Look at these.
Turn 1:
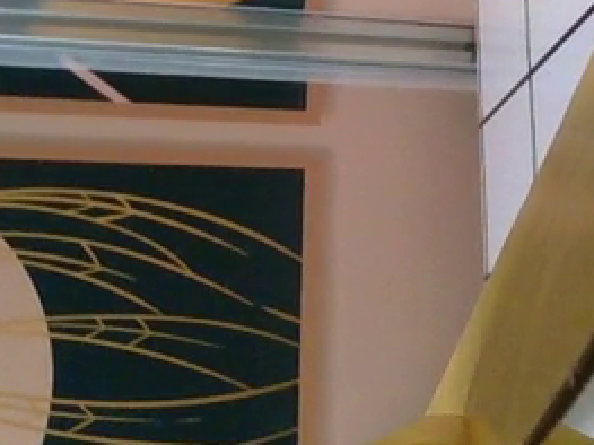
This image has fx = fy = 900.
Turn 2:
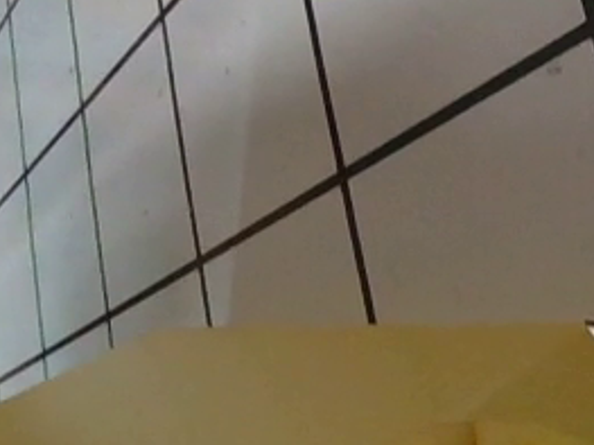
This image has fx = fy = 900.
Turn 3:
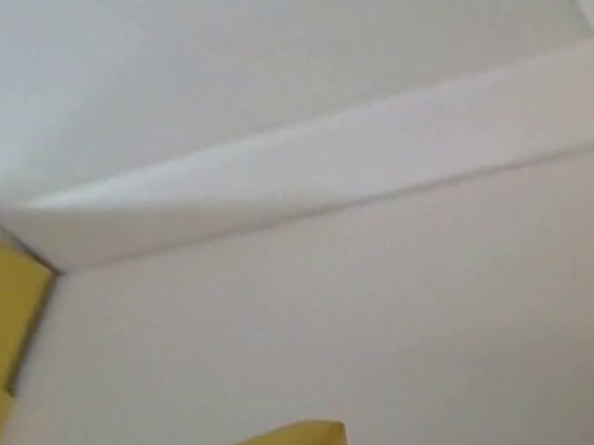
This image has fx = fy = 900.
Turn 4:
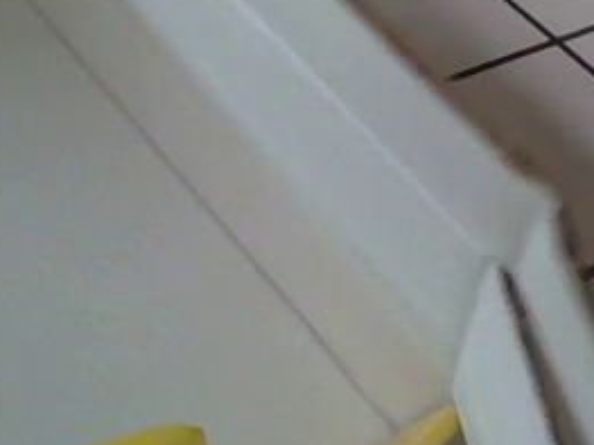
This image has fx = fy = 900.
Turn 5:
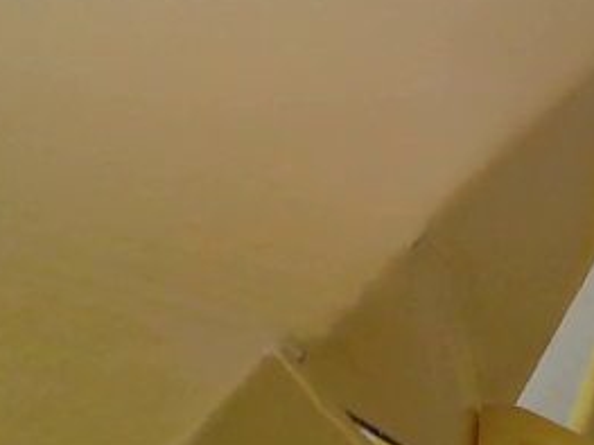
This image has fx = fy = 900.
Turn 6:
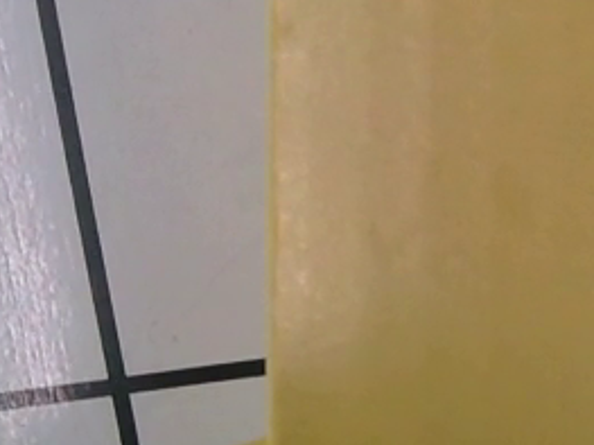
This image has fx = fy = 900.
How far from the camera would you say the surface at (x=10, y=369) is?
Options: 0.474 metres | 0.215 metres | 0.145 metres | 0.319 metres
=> 0.215 metres
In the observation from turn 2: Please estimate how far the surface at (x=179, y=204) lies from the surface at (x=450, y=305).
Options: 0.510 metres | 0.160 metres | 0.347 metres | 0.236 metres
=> 0.160 metres
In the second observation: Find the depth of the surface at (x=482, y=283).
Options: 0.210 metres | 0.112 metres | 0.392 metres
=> 0.210 metres
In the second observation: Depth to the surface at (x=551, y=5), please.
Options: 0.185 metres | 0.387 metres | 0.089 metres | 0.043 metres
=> 0.185 metres
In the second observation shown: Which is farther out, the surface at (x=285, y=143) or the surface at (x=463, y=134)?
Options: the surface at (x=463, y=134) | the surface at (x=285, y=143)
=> the surface at (x=285, y=143)
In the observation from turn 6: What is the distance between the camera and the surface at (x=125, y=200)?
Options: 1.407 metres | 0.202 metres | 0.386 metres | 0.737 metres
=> 0.202 metres
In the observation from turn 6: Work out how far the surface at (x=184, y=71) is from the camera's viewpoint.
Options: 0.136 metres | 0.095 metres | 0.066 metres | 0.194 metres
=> 0.194 metres
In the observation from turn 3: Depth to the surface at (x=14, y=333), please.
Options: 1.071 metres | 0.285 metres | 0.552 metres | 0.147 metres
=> 0.285 metres
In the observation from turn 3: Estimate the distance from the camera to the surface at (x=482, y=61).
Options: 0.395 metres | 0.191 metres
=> 0.191 metres
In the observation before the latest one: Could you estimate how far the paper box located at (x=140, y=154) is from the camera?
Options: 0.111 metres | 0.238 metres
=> 0.111 metres
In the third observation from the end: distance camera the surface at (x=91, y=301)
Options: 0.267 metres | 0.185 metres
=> 0.267 metres
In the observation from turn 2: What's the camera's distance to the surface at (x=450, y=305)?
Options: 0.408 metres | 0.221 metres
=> 0.221 metres
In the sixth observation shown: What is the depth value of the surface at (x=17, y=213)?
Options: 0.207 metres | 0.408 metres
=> 0.207 metres
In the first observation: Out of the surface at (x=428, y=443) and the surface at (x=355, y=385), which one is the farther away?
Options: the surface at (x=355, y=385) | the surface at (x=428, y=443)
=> the surface at (x=355, y=385)
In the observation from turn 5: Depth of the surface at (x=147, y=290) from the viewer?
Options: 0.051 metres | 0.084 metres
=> 0.084 metres
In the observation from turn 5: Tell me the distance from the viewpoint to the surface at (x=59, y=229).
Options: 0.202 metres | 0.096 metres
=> 0.096 metres
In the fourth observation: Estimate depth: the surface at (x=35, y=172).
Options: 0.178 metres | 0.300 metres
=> 0.300 metres
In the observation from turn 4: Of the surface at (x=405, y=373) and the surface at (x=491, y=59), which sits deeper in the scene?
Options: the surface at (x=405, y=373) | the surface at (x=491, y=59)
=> the surface at (x=491, y=59)
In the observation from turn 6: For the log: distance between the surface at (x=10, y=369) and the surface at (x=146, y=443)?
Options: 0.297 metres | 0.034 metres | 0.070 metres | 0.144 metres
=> 0.034 metres
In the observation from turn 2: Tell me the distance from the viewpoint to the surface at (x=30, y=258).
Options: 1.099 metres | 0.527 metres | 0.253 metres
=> 0.527 metres
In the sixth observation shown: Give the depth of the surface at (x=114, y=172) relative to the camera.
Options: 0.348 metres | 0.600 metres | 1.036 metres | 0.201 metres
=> 0.201 metres
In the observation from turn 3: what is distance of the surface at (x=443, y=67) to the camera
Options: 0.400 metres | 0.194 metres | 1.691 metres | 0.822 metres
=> 0.194 metres
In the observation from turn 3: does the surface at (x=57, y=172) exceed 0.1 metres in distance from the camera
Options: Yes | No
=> Yes
